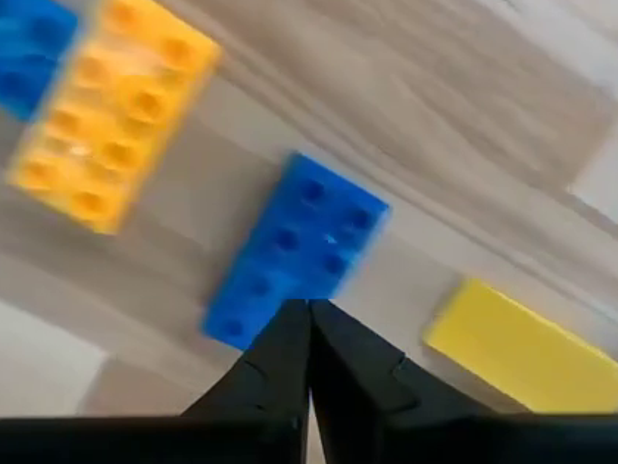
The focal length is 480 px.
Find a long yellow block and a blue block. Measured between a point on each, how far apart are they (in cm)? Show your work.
Long yellow block: at (533, 360), depth ~ 17.5 cm
Blue block: at (8, 33), depth ~ 12.7 cm
Offset in the image plane ~ 19.5 cm
Depth offset = 17.5 - 12.7 = 4.8 cm
Straight-line distance = sqrt(offset in the image plane**2 + depth offset**2) = sqrt(19.5**2 + 4.8**2) = 20.1 cm
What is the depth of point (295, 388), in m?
0.066
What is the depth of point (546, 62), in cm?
15.5
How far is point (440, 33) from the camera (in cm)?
15.1
